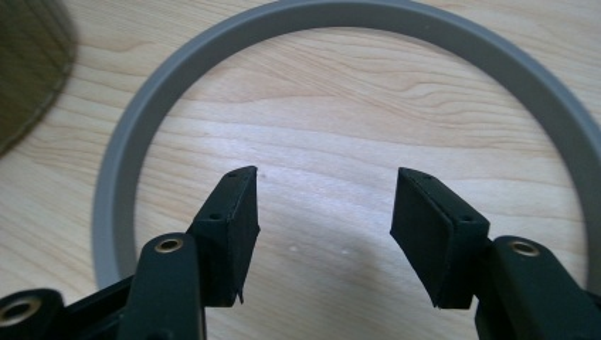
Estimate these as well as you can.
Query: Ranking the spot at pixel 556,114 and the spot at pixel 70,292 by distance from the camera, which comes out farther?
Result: The spot at pixel 556,114
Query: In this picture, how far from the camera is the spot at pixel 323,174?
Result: ~13.7 cm
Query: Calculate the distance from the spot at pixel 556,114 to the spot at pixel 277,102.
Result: ~13.1 cm
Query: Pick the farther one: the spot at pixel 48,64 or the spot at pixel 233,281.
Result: The spot at pixel 48,64
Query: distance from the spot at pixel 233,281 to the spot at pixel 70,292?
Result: ~8.7 cm
